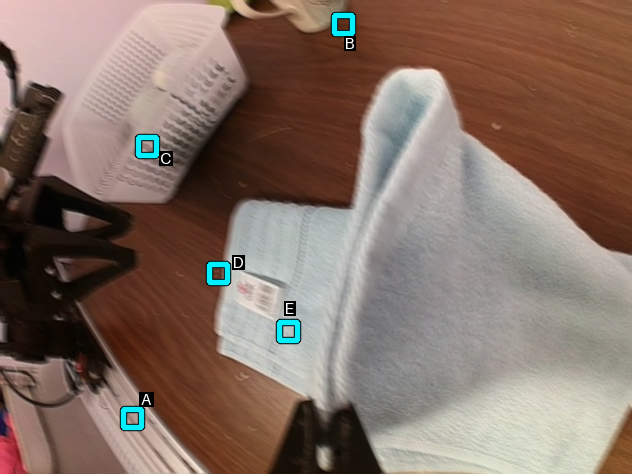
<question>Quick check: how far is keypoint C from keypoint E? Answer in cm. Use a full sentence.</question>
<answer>The distance of keypoint C from keypoint E is about 23.5 cm.</answer>
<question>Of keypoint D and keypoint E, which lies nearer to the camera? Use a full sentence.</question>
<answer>In the comparison between keypoint D and keypoint E, the closer to the camera is keypoint E.</answer>
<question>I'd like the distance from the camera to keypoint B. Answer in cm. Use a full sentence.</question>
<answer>Keypoint B sits 34.4 cm from the camera.</answer>
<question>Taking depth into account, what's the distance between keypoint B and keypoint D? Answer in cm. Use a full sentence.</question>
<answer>distance from keypoint B to keypoint D is roughly 31.8 cm</answer>
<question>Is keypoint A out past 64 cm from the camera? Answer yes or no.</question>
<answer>no</answer>
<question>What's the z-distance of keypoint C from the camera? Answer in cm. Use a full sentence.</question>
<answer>The camera's distance to keypoint C comes out to 31.0 cm.</answer>
